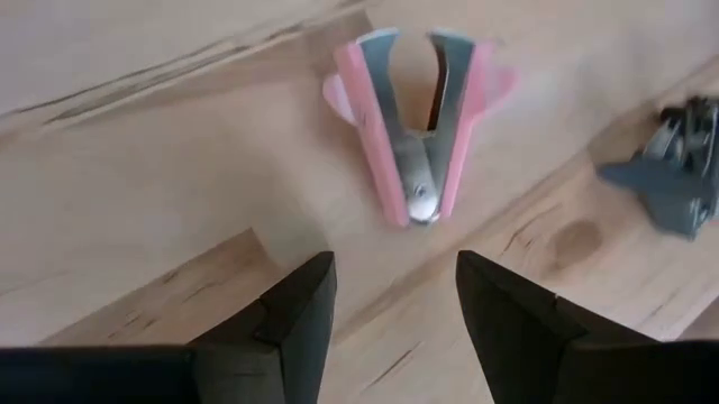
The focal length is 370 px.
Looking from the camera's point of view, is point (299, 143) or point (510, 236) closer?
point (299, 143)

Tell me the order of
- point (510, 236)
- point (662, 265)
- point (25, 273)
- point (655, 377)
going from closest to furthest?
point (655, 377) < point (25, 273) < point (510, 236) < point (662, 265)

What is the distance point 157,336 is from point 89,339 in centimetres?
1.5

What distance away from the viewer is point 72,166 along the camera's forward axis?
8.7 cm

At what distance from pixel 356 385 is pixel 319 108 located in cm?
8.4

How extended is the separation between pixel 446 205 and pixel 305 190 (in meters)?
0.04

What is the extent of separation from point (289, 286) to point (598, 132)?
135mm

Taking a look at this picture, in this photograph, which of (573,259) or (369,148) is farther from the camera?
(573,259)

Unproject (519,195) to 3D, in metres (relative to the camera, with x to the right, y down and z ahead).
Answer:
(0.055, -0.002, 0.130)

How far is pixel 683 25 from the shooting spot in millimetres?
163

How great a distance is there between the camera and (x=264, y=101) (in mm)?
102

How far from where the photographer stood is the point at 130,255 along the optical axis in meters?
0.09

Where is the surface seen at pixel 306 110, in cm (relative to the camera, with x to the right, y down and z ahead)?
(-1.8, -2.7, 10.6)

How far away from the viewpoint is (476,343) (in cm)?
9.2

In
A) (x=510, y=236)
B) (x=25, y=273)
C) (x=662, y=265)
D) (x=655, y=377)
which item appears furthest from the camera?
(x=662, y=265)

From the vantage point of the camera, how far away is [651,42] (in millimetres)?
156

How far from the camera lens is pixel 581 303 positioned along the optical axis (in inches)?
5.44

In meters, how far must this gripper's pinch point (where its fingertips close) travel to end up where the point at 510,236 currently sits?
0.04

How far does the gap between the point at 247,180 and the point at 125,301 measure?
0.140ft

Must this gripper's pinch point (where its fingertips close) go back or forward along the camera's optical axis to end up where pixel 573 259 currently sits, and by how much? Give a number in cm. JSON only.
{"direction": "forward", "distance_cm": 2.8}

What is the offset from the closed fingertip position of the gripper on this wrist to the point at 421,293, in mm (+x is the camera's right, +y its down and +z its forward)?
(7, 11, 7)

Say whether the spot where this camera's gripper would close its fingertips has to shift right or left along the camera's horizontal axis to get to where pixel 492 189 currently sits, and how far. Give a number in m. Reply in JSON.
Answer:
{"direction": "right", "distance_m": 0.033}

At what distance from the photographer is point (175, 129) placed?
0.310 ft

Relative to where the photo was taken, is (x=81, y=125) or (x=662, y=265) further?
(x=662, y=265)

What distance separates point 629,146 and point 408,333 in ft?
0.40

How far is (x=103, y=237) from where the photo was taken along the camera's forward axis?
0.09 m

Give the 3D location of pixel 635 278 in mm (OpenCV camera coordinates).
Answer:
(110, 32, 148)
